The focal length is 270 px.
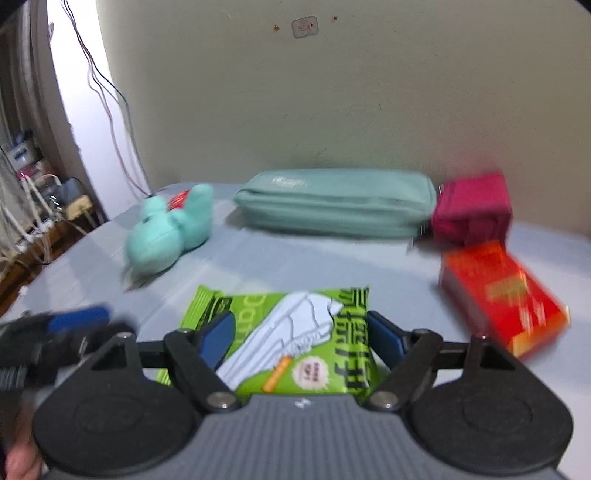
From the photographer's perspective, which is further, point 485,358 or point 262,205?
point 262,205

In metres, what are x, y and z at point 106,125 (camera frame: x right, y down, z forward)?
(-0.474, -0.314, 0.487)

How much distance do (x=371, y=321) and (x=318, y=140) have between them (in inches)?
10.48

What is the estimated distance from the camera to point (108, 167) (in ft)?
1.749

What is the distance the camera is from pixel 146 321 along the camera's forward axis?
0.619 feet

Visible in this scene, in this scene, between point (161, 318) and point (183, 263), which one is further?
point (183, 263)

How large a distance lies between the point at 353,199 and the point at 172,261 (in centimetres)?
18.2

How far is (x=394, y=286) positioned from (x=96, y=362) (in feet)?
0.554

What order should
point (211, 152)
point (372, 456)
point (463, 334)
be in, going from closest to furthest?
point (372, 456), point (463, 334), point (211, 152)

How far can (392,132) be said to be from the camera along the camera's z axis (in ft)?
0.855

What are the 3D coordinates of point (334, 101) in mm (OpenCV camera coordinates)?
(37, -174, 275)

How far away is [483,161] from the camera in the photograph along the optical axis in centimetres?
21.7

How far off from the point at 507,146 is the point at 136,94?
0.666 m

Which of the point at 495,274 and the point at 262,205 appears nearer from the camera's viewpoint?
the point at 495,274

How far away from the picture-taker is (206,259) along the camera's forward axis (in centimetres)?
24.5

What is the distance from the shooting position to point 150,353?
79 mm

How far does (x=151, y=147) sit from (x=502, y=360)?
0.681 m

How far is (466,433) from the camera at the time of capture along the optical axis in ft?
0.128

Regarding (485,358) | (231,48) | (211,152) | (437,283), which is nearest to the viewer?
(485,358)

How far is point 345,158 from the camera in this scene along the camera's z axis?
0.314m

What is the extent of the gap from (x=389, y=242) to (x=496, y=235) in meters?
0.090

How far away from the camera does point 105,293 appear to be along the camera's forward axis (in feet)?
0.760

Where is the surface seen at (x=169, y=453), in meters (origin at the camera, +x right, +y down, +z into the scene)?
(-0.024, 0.037, 0.036)
